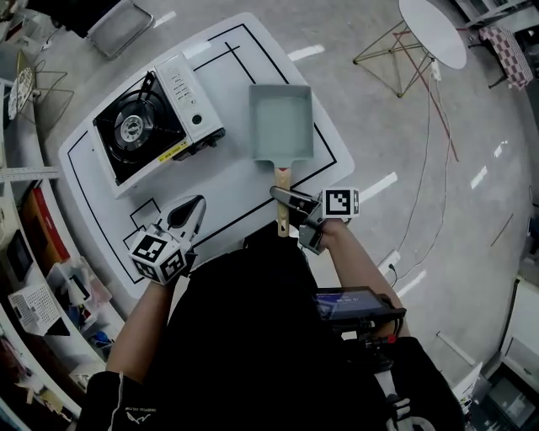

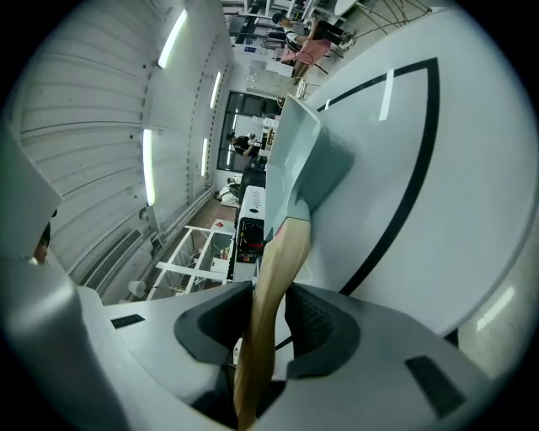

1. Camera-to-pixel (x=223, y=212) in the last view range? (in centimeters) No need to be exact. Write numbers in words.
four hundred twenty-seven centimetres
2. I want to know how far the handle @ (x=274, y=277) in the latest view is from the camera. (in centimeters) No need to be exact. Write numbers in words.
eight centimetres
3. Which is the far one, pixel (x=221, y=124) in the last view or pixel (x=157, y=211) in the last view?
pixel (x=221, y=124) in the last view
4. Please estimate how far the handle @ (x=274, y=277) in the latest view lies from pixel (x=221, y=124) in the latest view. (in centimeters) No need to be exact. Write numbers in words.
five hundred eighty-one centimetres
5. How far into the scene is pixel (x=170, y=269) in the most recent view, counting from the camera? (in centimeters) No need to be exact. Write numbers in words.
one hundred thirty-nine centimetres
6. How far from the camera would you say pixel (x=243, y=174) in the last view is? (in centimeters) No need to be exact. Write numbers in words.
one hundred forty-five centimetres
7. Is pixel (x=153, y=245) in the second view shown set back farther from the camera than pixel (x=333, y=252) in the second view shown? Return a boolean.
true
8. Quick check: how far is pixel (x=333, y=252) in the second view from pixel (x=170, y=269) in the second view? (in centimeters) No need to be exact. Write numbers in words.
two hundred one centimetres
